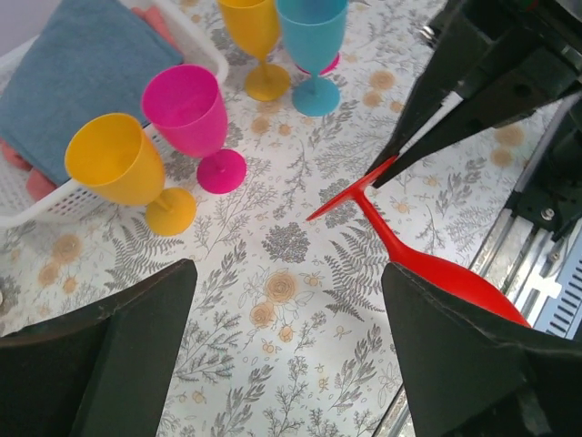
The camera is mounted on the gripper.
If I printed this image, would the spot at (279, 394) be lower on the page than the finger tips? yes
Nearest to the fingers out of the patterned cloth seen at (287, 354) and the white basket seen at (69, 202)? patterned cloth
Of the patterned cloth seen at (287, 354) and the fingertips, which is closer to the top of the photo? the fingertips
